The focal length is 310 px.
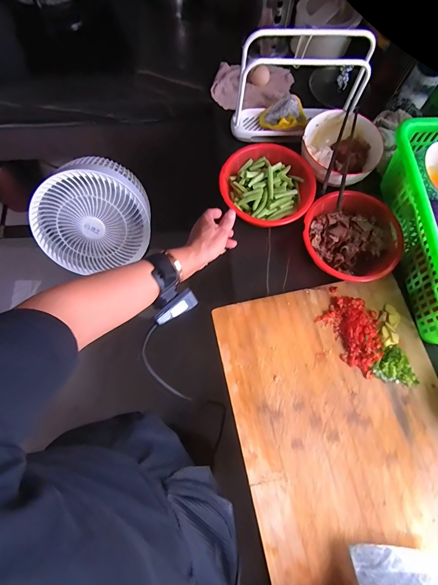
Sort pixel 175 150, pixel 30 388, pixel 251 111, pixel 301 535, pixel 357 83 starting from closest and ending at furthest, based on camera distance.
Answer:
pixel 30 388 < pixel 301 535 < pixel 357 83 < pixel 251 111 < pixel 175 150

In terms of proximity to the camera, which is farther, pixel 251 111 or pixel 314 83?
pixel 314 83

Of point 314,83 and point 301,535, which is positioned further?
point 314,83

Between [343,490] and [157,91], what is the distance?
855 millimetres

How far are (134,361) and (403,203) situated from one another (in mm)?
605

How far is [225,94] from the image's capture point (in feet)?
2.31

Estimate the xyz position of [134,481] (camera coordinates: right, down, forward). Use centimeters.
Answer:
(-9.1, 20.4, 33.3)

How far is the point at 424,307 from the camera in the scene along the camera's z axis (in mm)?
515

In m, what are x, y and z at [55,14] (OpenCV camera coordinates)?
(-0.375, -0.636, 0.709)

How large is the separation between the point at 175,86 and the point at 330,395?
709 millimetres

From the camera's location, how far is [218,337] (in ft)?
1.72

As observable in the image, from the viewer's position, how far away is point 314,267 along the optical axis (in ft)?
1.90

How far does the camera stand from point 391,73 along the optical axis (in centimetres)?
70.4

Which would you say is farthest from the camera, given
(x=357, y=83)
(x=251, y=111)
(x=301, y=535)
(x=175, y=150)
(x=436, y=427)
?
(x=175, y=150)

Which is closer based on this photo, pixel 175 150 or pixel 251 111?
pixel 251 111

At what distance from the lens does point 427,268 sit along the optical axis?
0.49 metres

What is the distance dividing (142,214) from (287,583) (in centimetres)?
66.3

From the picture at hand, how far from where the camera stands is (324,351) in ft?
1.71

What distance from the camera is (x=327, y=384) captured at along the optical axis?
507mm

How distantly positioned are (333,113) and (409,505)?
69.1cm

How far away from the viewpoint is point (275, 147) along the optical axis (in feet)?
1.98

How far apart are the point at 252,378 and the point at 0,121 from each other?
0.84 metres

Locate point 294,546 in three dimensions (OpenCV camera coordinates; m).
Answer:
(0.107, 0.358, 0.436)
